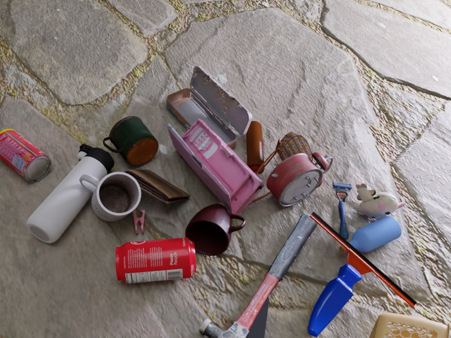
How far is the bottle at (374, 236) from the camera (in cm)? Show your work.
Edges: (352, 246), (399, 223)
Physical span ≈ 10.4 cm
Apparent span = sqrt((399 - 352)^2 + (246 - 223)^2) = 52 px
Focal length ≈ 470 px
Depth = focal length * physical span / apparent span = 470 * 10.4 / 52 = 94.0 cm
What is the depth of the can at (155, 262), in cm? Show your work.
Edges: (115, 263), (196, 257)
Physical span ≈ 14.9 cm
Apparent span = sqrt((196 - 115)^2 + (263 - 257)^2) = 81 px
Depth = focal length * physical span / apparent span = 470 * 14.9 / 81 = 86.5 cm
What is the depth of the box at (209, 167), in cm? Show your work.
Edges: (168, 124), (243, 209)
Physical span ≈ 23.9 cm
Apparent span = sqrt((243 - 168)^2 + (209 - 124)^2) = 113 px
Depth = focal length * physical span / apparent span = 470 * 23.9 / 113 = 99.4 cm
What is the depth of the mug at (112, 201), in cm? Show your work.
Edges: (80, 182), (138, 183)
Physical span ≈ 11.4 cm
Apparent span = sqrt((138 - 80)^2 + (183 - 182)^2) = 58 px
Depth = focal length * physical span / apparent span = 470 * 11.4 / 58 = 92.4 cm
